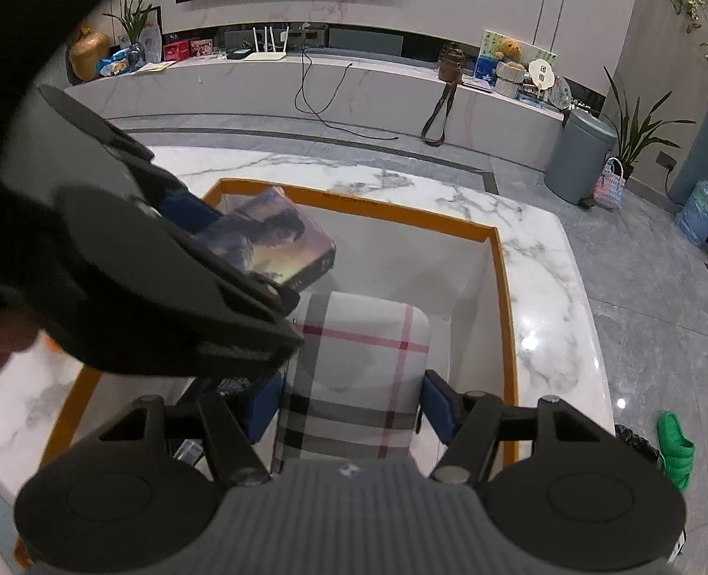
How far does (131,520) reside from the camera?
0.112 ft

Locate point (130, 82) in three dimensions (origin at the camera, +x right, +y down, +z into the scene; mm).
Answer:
(-1134, -1070, 1164)

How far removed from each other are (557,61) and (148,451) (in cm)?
172.8

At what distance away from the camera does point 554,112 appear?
3.785ft

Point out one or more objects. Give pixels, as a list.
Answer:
- orange-rimmed box (505,307)
- green slipper (675,450)

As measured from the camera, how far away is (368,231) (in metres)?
0.23

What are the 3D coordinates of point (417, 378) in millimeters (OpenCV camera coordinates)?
(24, 34, 119)

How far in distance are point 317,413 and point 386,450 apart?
2.9 centimetres

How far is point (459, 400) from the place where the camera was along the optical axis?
0.312ft

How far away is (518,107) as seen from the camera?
117.0cm

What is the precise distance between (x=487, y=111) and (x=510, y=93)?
14.7cm

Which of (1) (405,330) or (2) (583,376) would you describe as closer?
(1) (405,330)

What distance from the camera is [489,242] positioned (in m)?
0.22

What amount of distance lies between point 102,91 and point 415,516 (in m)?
2.12

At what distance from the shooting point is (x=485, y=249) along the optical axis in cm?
22.0

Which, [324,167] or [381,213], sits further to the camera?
[324,167]

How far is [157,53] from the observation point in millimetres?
1138

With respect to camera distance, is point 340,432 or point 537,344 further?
point 537,344
